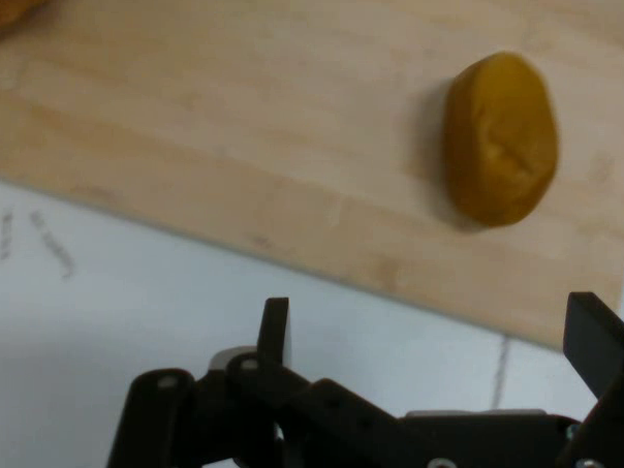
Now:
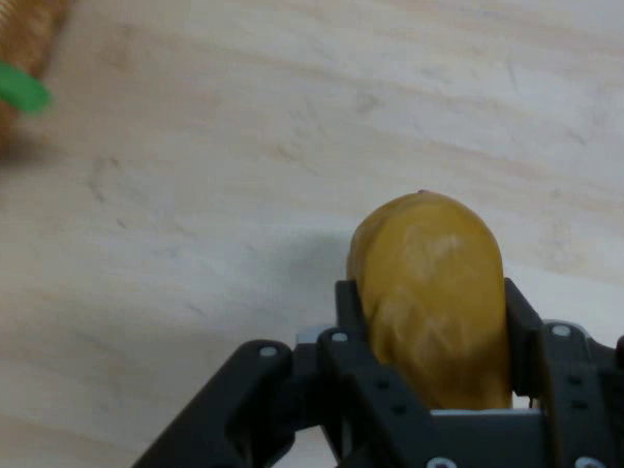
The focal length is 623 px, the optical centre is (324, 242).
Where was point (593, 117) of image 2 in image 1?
out of view
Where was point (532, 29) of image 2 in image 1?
out of view
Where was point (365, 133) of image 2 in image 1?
out of view
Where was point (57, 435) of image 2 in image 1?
[162, 138]
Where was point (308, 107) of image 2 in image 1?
out of view
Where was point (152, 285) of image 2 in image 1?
[233, 41]
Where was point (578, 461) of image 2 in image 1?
on the gripper
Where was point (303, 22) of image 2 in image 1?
out of view
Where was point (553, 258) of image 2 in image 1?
[527, 46]
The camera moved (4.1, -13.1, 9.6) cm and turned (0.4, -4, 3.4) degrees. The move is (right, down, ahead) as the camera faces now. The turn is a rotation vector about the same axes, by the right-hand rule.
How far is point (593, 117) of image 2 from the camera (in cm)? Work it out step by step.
Match in image 1: out of view, so can't triangulate
Estimated depth ~ 29.2 cm
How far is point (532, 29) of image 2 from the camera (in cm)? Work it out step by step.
Match in image 1: out of view, so can't triangulate
Estimated depth ~ 30.3 cm
